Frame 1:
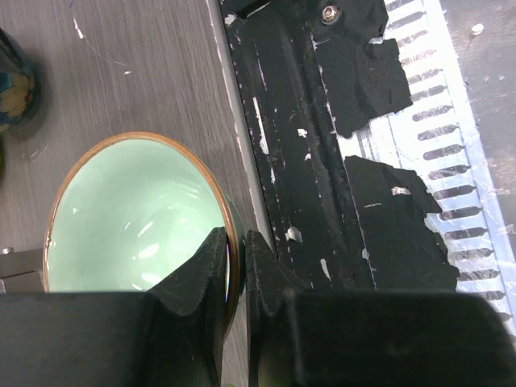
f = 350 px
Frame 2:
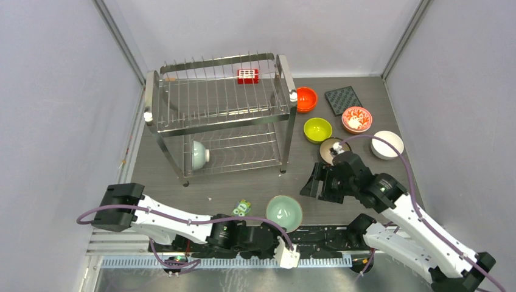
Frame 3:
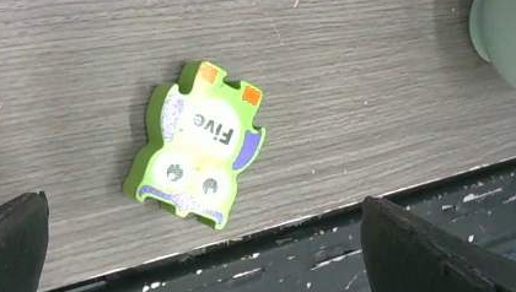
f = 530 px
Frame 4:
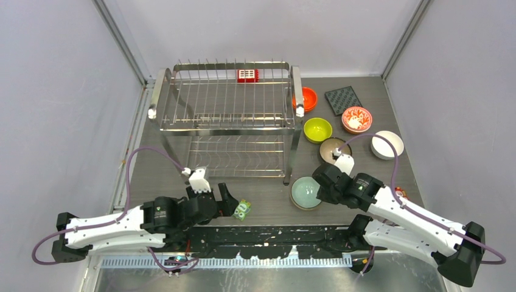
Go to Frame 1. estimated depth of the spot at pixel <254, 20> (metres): 0.241
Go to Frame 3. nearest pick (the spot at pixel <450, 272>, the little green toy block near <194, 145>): spot at pixel <450, 272>
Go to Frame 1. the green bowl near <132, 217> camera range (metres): 0.187
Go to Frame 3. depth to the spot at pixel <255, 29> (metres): 0.270
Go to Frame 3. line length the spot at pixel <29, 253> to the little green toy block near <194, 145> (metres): 0.114
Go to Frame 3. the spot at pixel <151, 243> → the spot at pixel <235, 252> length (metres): 0.048
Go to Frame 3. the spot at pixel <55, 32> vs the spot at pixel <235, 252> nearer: spot at pixel <55, 32>
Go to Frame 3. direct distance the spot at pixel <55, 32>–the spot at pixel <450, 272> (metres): 0.184
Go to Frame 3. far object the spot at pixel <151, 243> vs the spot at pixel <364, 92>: spot at pixel <364, 92>
